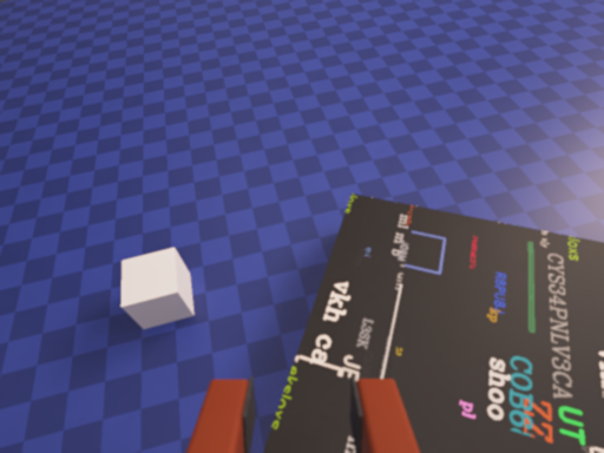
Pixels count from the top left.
From where this photo was taken, how far away is the book located at (453,335)? (Unit: centimeters) Use a full sentence. From the lens, the book located at (453,335) is about 17.9 centimeters away.
From where this photo was taken, how far away is the block located at (156,288)? (Unit: centimeters) Use a full sentence. From the lens, the block located at (156,288) is about 20.8 centimeters away.
From where this photo was taken, how far away is the spot at pixel (242,328)? (Unit: centimeters) Use a full sentence. From the lens, the spot at pixel (242,328) is about 22.3 centimeters away.
From where this photo was taken, how far away is the spot at pixel (312,270)? (Unit: centimeters) Use a full sentence. From the lens, the spot at pixel (312,270) is about 24.2 centimeters away.
From where this photo was taken, how far away is the spot at pixel (562,210)? (Unit: centimeters) Use a full sentence. From the lens, the spot at pixel (562,210) is about 25.6 centimeters away.
